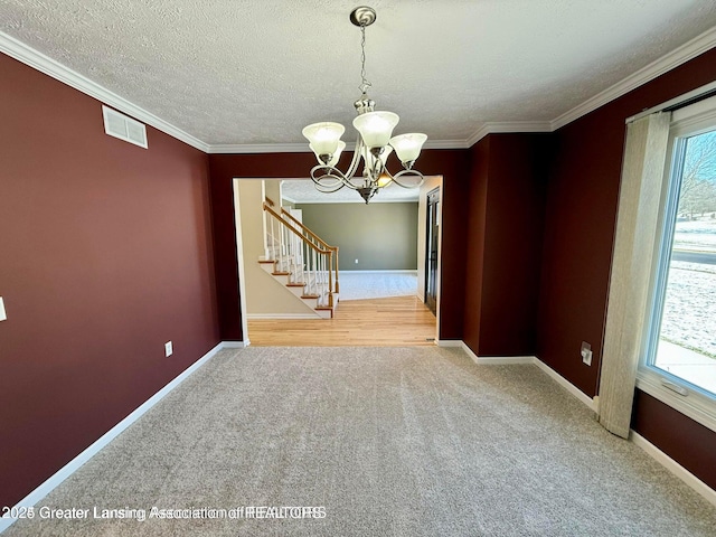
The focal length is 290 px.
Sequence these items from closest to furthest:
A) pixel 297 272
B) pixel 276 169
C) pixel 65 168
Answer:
pixel 65 168 → pixel 276 169 → pixel 297 272

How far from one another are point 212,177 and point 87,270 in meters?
1.86

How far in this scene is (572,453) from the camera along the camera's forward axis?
1836mm

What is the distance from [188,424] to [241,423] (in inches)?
15.5

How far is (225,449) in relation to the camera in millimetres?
1912

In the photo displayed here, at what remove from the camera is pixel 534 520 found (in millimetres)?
1411

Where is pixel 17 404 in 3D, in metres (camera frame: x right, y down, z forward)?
(-1.74, 0.69, 1.48)

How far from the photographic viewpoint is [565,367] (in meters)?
2.60

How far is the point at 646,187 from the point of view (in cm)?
176

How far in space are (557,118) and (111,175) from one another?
143 inches

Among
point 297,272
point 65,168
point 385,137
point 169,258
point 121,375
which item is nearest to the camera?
point 385,137

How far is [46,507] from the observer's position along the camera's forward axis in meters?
1.52

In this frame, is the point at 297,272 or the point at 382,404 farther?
the point at 297,272

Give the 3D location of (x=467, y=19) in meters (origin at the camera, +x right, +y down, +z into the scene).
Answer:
(0.51, -1.16, 1.35)

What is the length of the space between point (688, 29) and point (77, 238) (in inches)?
140

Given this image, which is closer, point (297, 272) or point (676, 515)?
point (676, 515)

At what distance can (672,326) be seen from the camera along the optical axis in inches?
70.4

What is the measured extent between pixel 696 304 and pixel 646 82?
1398mm

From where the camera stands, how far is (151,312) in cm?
243

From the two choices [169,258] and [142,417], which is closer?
[142,417]

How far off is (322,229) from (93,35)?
800cm

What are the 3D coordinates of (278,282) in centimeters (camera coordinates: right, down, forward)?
(-136, 24, 493)

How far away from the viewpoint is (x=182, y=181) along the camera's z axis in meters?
2.88
